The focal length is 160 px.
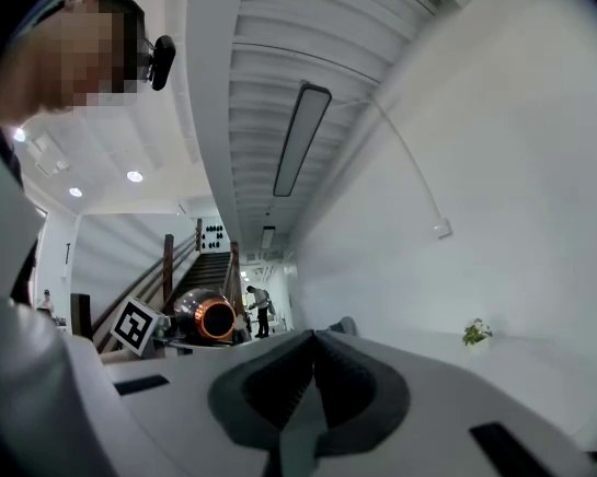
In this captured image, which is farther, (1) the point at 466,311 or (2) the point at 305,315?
(2) the point at 305,315

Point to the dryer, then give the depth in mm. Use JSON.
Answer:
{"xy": [208, 317], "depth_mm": 217}

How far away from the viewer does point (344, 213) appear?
1.62m

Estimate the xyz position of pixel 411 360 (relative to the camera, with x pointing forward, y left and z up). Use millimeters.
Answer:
(55, -52, -57)

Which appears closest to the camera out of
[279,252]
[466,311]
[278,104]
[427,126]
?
[466,311]

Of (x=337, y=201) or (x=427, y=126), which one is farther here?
(x=337, y=201)

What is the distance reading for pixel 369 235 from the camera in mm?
1261

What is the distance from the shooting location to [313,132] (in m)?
1.08

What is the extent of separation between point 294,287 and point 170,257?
8.870 ft

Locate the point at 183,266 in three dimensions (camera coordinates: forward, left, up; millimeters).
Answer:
(3633, 2814, -647)

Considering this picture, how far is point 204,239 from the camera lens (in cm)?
495.0

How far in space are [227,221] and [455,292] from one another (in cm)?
279.3

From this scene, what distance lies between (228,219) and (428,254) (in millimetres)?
2535

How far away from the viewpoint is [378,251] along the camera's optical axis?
1.17 meters

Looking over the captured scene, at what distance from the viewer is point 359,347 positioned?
0.08 metres

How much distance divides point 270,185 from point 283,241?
214.5 cm

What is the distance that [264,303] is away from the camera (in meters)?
4.50

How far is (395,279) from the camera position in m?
1.00
